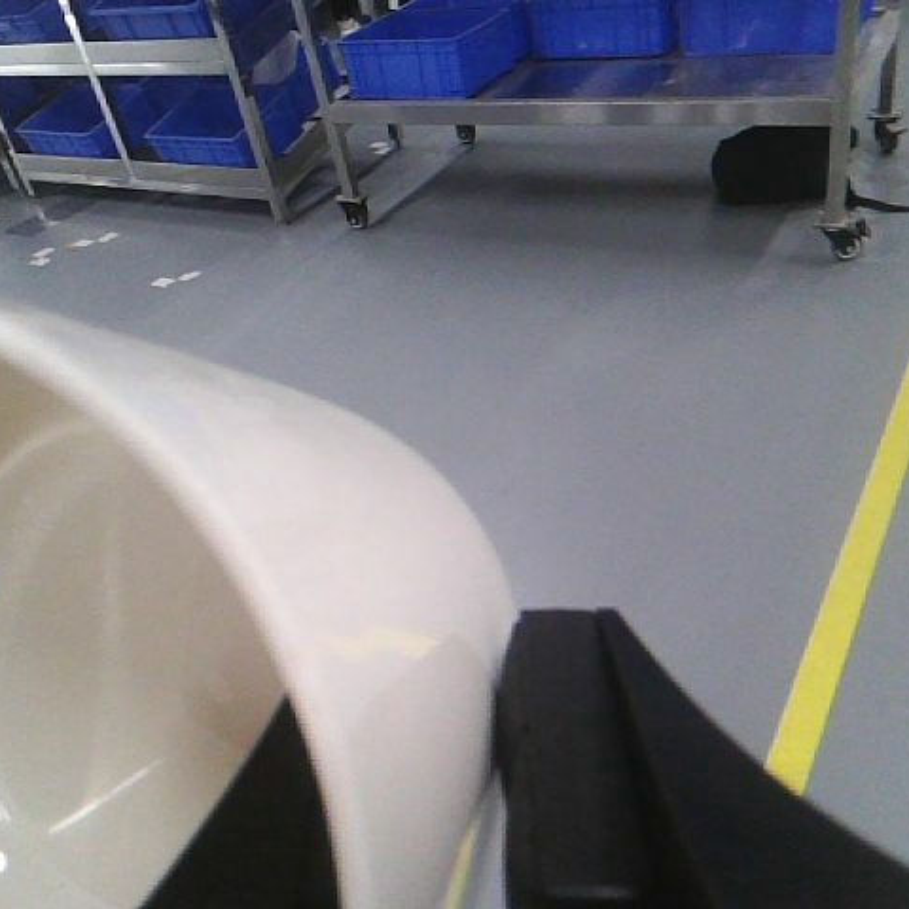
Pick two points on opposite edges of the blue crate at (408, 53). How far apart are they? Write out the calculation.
Real span ~ 46.3 cm
Edges: (343, 53), (512, 53)
Apparent span = 512 - 343 = 169 px
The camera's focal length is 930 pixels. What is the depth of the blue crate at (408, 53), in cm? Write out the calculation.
Distance = focal length * real span / apparent span = 930 * 46.3 / 169 = 254.8 cm
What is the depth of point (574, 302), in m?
2.24
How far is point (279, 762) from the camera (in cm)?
8.3
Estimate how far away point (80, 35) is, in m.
2.91
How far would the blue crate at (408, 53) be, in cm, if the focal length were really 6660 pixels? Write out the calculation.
Distance = focal length * real span / apparent span = 6660 * 46.3 / 169 = 1824.6 cm
